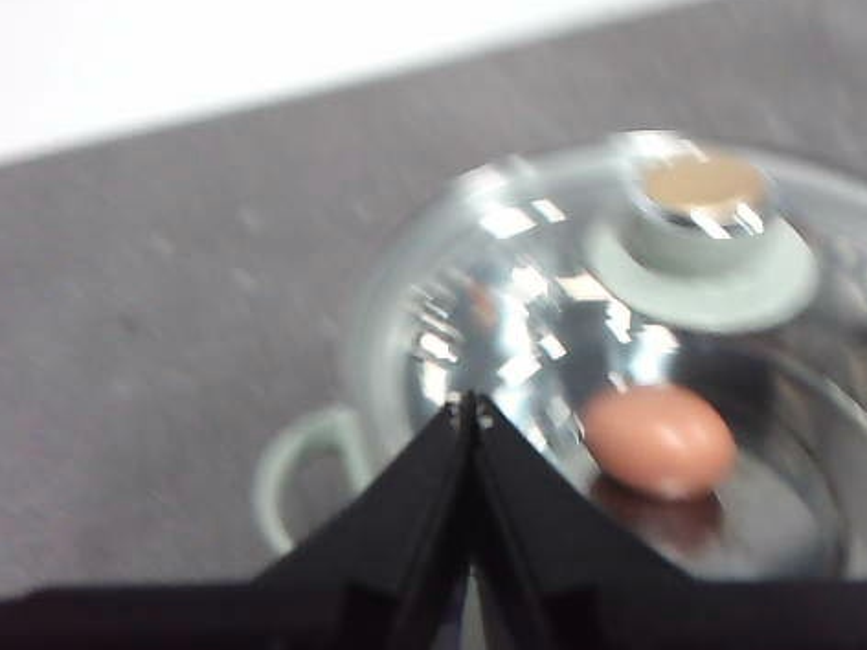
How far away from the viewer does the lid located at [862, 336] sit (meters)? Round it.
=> The lid located at [862, 336] sits about 0.35 m away.
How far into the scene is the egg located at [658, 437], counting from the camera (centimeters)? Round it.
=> 34 cm or so.
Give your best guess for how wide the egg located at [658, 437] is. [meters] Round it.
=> Something like 0.06 m.
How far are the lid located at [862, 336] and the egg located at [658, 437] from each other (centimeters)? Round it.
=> Straight line: 10 cm.
